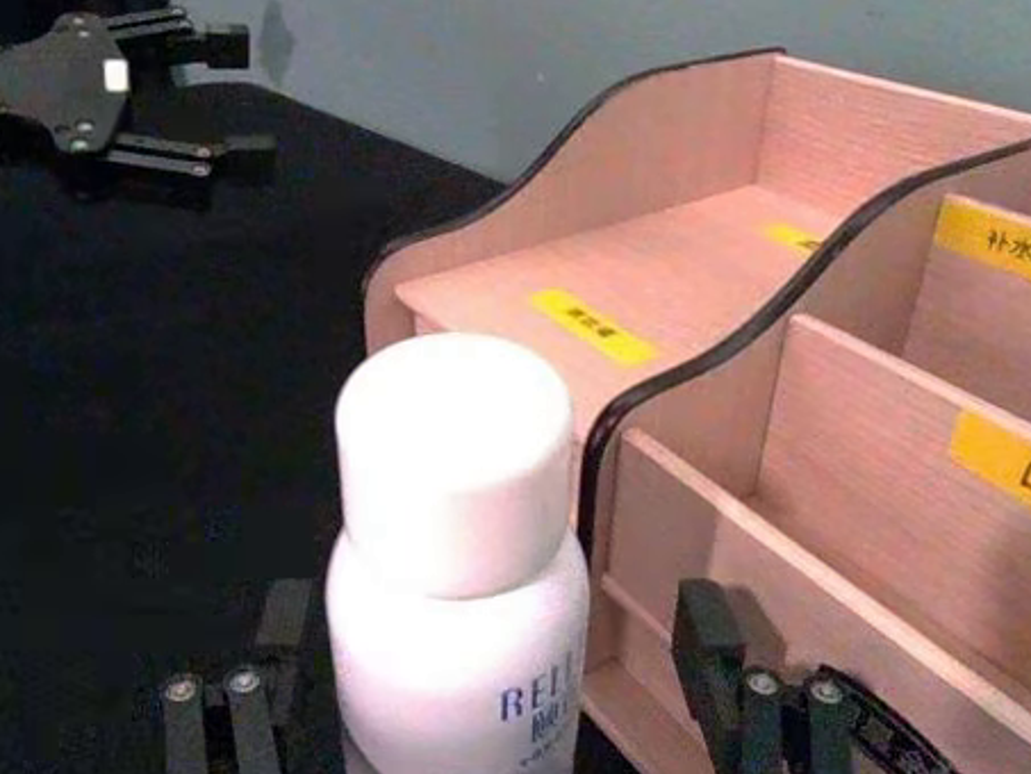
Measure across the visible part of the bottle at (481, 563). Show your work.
True size ≈ 4.4 cm
Endpoints: (328, 578), (582, 554)
Apparent size = √((582 − 328)² + (578 − 554)²) = 255 px
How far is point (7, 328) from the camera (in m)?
0.45
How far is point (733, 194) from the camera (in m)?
0.37
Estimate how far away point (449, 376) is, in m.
0.13
